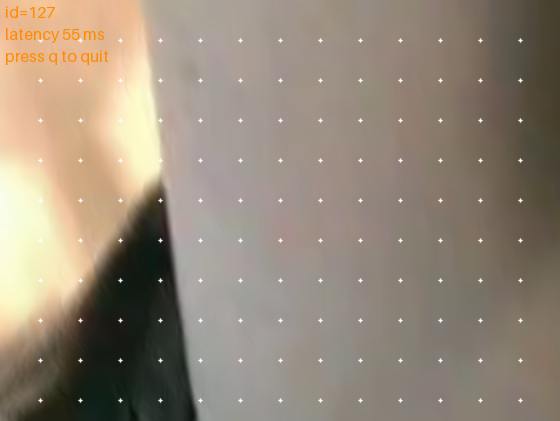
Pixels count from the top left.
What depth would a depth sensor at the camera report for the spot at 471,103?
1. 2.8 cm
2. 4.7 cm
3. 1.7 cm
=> 2.
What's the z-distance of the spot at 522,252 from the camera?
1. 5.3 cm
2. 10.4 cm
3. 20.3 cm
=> 1.
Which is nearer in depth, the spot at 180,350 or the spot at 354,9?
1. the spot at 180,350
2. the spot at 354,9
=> 2.
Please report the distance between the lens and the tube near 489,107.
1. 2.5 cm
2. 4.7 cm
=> 2.
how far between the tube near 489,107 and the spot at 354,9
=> 1.0 cm
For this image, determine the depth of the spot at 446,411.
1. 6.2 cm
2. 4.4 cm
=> 1.
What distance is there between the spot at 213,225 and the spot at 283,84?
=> 1.5 cm
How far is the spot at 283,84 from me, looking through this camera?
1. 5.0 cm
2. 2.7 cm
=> 1.
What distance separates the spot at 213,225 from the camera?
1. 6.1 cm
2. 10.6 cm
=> 1.
